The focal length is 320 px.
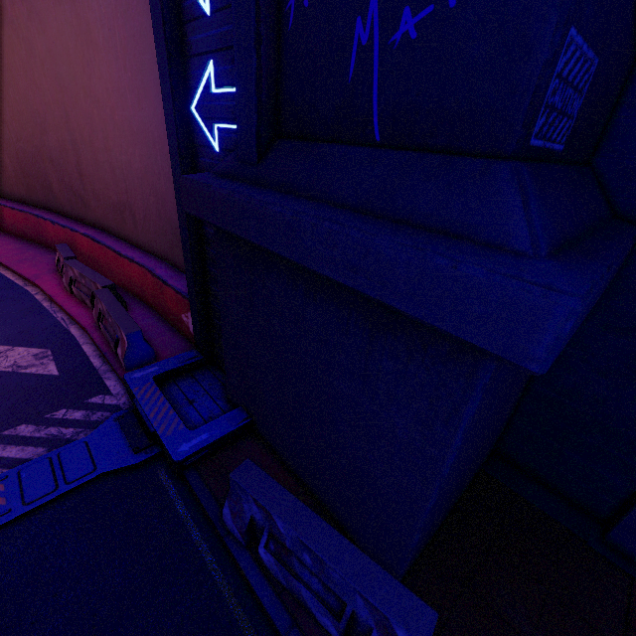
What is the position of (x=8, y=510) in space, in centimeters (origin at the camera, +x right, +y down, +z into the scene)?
(-411, 256, 423)

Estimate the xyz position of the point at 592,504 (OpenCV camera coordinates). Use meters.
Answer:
(3.98, 2.70, 4.60)

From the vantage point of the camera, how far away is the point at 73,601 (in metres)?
3.54

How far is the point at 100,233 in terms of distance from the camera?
10.6 meters

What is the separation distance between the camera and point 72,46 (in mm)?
7969

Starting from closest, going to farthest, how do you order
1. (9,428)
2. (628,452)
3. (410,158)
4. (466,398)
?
(466,398), (410,158), (628,452), (9,428)

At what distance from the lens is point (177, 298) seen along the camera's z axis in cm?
746

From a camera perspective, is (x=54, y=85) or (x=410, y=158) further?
(x=54, y=85)

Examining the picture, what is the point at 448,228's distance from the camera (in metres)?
2.12

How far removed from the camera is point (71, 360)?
23.1 feet

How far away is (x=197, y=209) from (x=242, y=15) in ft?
6.55

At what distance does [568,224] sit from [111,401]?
23.9 feet

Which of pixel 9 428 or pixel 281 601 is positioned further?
pixel 9 428

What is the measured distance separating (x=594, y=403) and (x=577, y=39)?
4204mm

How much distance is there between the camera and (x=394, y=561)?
361 centimetres

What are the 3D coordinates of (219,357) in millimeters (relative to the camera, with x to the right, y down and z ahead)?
(-2084, 827, 6703)

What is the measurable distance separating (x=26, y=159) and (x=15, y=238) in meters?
3.41

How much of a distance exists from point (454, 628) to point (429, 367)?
318 centimetres

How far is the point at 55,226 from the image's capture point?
11.4 meters

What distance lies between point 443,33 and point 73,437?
711 centimetres

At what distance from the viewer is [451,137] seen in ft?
7.59

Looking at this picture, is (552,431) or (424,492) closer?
(424,492)

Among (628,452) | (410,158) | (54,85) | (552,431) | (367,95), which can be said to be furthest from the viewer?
(54,85)
